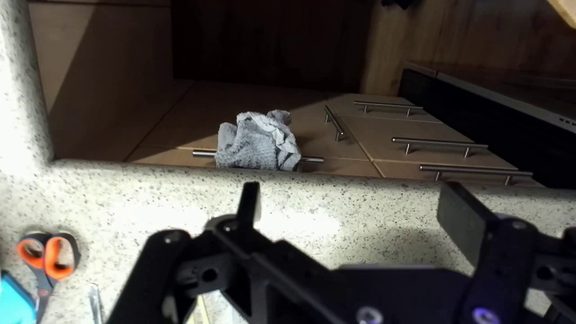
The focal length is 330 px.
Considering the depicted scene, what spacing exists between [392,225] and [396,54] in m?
0.888

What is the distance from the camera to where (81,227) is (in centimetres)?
42.7

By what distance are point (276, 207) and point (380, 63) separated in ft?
3.043

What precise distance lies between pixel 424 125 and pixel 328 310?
0.906 meters

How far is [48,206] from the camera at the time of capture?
0.411 meters

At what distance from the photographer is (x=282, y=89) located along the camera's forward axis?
3.756 ft

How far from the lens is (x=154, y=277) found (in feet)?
0.294

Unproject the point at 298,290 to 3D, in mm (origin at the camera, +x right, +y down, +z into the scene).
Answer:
(2, 31, 80)

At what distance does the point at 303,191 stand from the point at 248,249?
1.124ft

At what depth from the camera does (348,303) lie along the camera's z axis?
72mm

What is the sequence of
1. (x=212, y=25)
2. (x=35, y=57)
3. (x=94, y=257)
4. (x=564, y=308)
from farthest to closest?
(x=212, y=25) → (x=94, y=257) → (x=35, y=57) → (x=564, y=308)

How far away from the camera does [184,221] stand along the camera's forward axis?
17.24 inches

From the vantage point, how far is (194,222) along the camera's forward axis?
17.34 inches

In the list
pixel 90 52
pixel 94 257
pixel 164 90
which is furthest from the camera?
pixel 164 90

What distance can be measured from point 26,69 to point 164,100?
1.586 ft

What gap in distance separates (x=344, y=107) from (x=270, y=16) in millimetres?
412

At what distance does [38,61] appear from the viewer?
395 millimetres

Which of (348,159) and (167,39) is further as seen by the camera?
(167,39)

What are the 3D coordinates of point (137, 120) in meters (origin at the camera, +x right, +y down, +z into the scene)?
(-0.306, -0.084, 0.665)

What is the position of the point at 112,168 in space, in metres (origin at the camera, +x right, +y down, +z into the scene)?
(-0.226, 0.008, 0.422)

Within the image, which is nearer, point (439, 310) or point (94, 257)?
point (439, 310)

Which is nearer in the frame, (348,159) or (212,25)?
(348,159)

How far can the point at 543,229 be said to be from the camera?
50.8 cm
